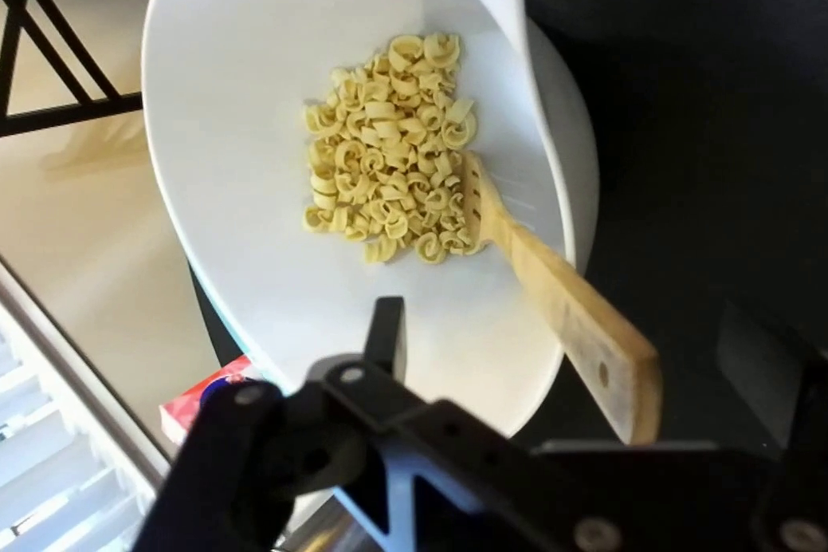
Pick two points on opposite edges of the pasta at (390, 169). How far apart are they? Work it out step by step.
Actual span: about 15.1 cm
Edge pixels: (390, 41), (390, 259)
Span in pixels = 259 - 41 = 218 px
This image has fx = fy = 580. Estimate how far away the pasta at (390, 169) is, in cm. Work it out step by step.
Depth = focal length * actual span / span in pixels = 580 * 15.1 / 218 = 40.2 cm
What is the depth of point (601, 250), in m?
0.390
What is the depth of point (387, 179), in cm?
41.4
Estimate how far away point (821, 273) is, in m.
0.317
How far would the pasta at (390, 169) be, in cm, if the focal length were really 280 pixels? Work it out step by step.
Depth = focal length * actual span / span in pixels = 280 * 15.1 / 218 = 19.4 cm
